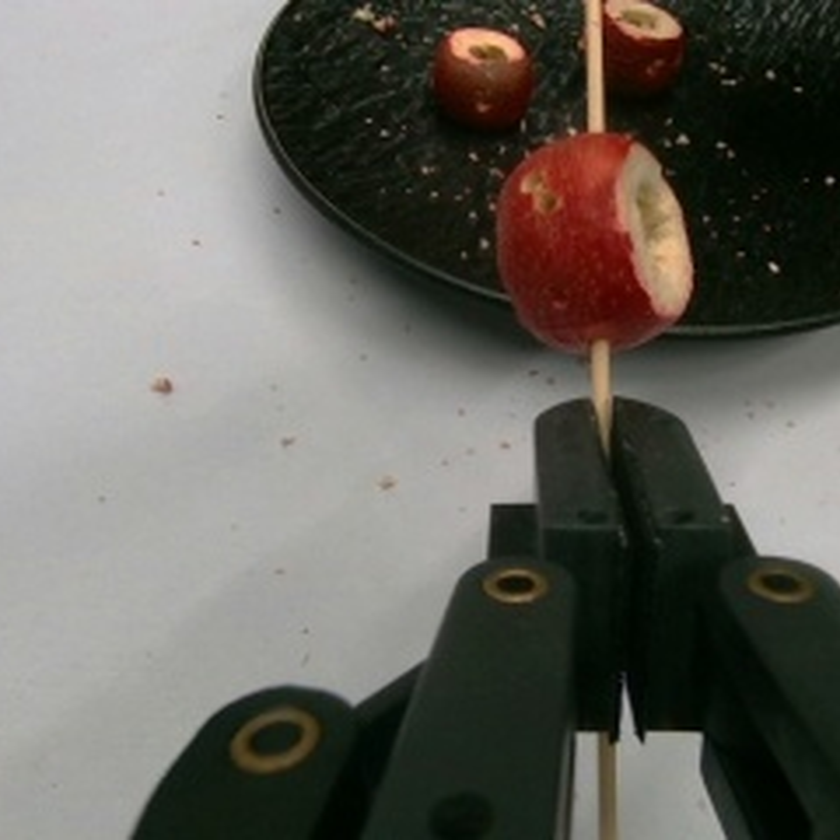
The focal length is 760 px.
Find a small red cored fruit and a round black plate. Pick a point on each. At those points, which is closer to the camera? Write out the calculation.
Small red cored fruit: pixel (589, 236), depth ≈ 8.4 cm
Round black plate: pixel (806, 131), depth ≈ 23.7 cm
Depths: 8.4 < 23.7
Answer: small red cored fruit
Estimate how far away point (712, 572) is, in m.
0.07
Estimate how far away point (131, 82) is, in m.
0.24
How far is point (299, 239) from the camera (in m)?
0.20
